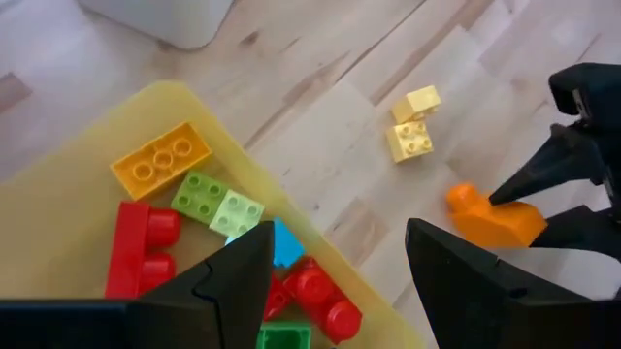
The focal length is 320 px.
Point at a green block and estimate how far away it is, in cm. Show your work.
Location: (201, 192)
Edges: (179, 187), (217, 206)
Apparent span = sqrt((217 - 179)^2 + (206 - 187)^2) = 42 px
Physical span: about 3.1 cm
Depth = focal length * physical span / apparent span = 320 * 3.1 / 42 = 23.6 cm
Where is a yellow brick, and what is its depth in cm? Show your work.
Location: (417, 106)
Edges: (394, 116), (437, 95)
Apparent span = sqrt((437 - 394)^2 + (116 - 95)^2) = 48 px
Physical span: about 4.3 cm
Depth = focal length * physical span / apparent span = 320 * 4.3 / 48 = 28.7 cm
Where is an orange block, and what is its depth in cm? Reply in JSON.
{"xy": [507, 224], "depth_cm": 24.8}
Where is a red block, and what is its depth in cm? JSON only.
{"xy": [141, 269], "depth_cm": 20.8}
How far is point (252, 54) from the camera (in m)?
0.290
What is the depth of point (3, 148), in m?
0.232
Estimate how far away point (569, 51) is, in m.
0.382
